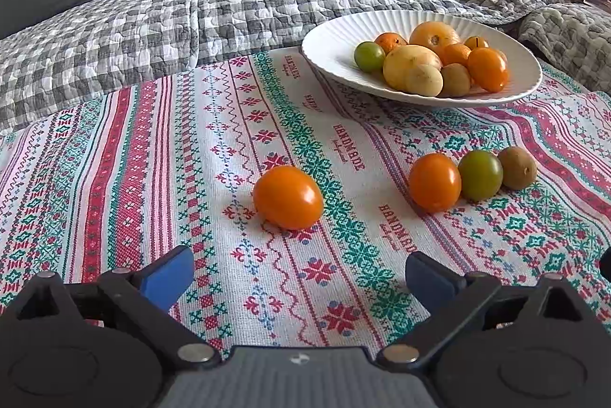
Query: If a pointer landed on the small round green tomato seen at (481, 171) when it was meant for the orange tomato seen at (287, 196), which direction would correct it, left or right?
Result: Left
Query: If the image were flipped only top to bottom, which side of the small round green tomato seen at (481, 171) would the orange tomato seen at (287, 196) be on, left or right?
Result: Left
